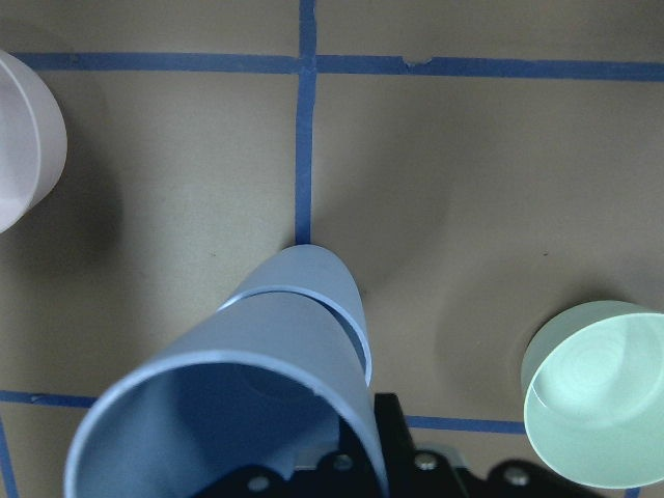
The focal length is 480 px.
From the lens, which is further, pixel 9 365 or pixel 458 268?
pixel 9 365

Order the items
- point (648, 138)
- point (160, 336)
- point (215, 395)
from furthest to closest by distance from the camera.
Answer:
point (160, 336) > point (648, 138) > point (215, 395)

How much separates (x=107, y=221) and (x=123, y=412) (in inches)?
7.64

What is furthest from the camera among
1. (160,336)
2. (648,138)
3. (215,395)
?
(160,336)

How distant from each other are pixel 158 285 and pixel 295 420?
163mm

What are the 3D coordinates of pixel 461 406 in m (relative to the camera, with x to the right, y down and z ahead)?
(0.089, 0.110, 0.338)

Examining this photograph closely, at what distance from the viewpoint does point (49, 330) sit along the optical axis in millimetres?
343

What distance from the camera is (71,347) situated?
346 millimetres

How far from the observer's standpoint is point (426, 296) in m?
0.32

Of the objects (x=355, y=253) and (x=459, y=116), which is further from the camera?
(x=355, y=253)

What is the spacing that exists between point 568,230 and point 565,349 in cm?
8.0

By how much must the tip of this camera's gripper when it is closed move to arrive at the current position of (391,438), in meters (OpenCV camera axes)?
(0.003, -0.008, -0.033)

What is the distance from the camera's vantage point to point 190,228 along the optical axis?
0.31 meters

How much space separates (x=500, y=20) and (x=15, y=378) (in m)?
0.41

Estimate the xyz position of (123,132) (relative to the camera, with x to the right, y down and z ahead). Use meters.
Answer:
(-0.129, -0.072, 0.296)

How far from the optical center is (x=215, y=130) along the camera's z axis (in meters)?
0.29

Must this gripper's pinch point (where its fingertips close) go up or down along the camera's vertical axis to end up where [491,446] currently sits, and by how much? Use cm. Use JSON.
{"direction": "down", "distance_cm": 8.4}

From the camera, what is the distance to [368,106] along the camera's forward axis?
0.28m

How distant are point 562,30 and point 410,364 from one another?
0.22 metres

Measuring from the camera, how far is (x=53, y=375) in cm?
35.4

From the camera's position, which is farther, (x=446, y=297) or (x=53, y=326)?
(x=53, y=326)

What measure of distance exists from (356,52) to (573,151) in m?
0.14

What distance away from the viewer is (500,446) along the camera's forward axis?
1.135ft

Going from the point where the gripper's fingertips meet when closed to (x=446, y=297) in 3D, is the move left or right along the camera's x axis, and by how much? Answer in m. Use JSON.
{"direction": "right", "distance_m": 0.062}

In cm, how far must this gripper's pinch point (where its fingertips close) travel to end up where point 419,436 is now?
21.0

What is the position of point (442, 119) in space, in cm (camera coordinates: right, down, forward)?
(6.3, -7.6, 28.2)

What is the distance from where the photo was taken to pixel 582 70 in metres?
0.27
